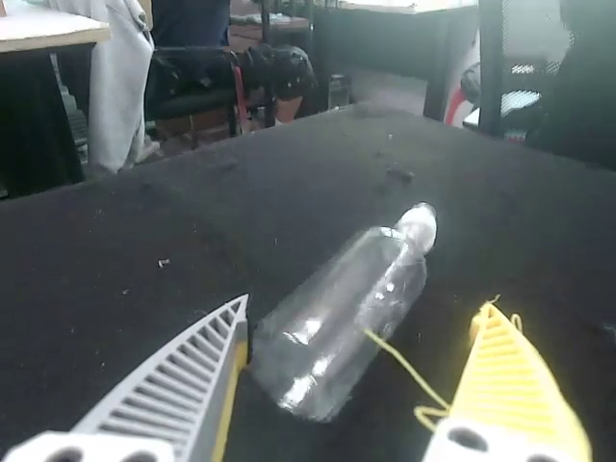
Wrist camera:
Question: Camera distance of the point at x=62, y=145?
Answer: 113.6 cm

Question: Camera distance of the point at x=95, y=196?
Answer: 38.0 cm

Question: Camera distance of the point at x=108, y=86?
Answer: 110.6 cm

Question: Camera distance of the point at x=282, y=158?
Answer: 44.5 cm

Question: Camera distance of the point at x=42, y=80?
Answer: 104.8 cm

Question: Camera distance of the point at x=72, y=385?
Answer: 21.4 cm

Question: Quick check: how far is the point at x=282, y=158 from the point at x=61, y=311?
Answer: 25.3 cm

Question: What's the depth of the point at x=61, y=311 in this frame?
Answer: 26.0 cm

